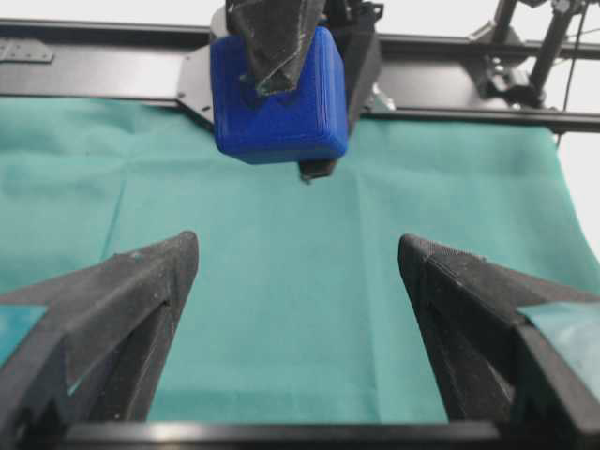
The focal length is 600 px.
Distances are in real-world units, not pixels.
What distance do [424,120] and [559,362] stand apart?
24.54 inches

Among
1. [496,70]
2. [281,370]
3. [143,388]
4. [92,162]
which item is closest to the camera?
[143,388]

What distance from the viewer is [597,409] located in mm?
88

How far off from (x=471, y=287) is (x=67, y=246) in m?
0.489

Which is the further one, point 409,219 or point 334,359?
point 409,219

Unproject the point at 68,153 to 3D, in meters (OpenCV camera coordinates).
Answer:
(-0.231, -0.072, 0.623)

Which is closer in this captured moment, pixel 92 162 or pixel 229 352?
pixel 229 352

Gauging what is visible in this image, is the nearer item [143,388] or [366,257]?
[143,388]

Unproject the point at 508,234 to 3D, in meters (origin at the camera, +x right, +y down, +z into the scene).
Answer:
(0.213, 0.013, 0.578)

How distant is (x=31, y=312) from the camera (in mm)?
96

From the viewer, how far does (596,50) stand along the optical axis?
0.802m

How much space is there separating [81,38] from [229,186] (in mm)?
342

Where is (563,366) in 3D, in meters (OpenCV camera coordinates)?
(0.041, 0.022, 0.089)

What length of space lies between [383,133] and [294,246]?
7.67 inches

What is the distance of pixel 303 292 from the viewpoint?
1.702 feet

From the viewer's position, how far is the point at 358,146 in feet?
2.140

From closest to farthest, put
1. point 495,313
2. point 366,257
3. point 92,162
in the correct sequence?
point 495,313
point 366,257
point 92,162

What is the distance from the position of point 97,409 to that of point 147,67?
2.217 ft

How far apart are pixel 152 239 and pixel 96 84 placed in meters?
0.265

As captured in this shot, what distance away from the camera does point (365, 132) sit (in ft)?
2.190

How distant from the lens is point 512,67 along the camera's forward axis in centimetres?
78.3

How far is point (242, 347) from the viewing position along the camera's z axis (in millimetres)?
481

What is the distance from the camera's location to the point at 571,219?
596 mm
